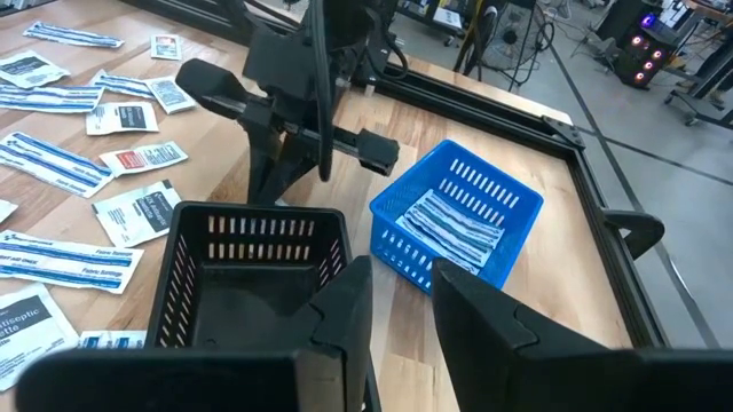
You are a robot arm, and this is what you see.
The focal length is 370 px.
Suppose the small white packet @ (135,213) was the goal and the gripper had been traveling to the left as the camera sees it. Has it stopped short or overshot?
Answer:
stopped short
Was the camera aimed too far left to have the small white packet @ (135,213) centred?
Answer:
no
